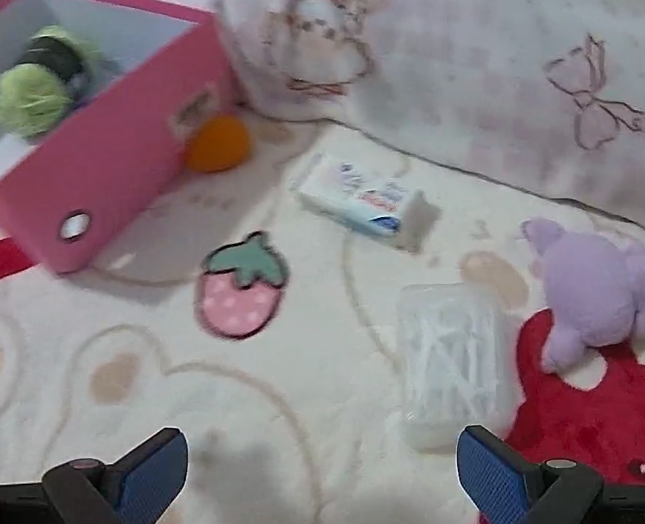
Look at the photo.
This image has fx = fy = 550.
(1) What depth would a depth sensor at the camera report for point <73, 386>?
A: 32.5 cm B: 16.9 cm
Solution: A
(2) Which has the larger distance to the camera, point <54, 107> or point <491, 313>?
A: point <54, 107> B: point <491, 313>
Solution: A
(3) Need depth of point <639, 426> from the camera.
A: 4.2 cm B: 7.8 cm C: 14.6 cm D: 27.3 cm
Solution: D
(4) Can you tell how far point <631, 343> is from the camera?
A: 19.2 cm B: 31.0 cm
Solution: B
(5) What's the distance to point <79, 157> from the camera position?
A: 33.8 cm B: 18.9 cm
Solution: A
(6) What is the true 3D distance from point <43, 331> to point <54, 107>?
A: 10.8 cm B: 22.2 cm
Solution: B
(7) From the camera, how far is point <43, 331>?
A: 35.2 cm B: 23.8 cm C: 16.1 cm
Solution: A
